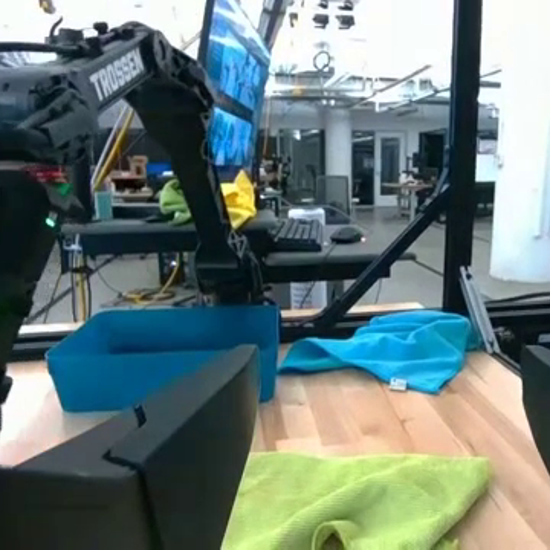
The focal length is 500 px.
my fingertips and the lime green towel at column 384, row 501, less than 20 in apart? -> yes
